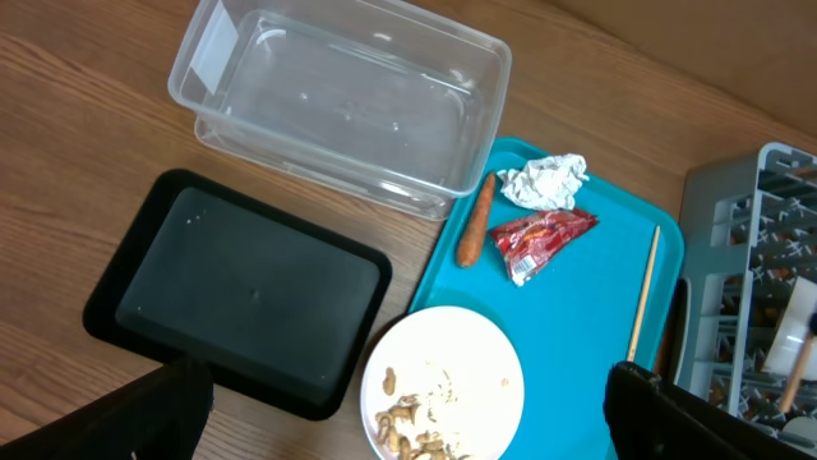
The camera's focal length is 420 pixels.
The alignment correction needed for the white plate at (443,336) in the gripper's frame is 3.8 cm right and 24.2 cm down.
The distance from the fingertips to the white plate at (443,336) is 38.8 cm.
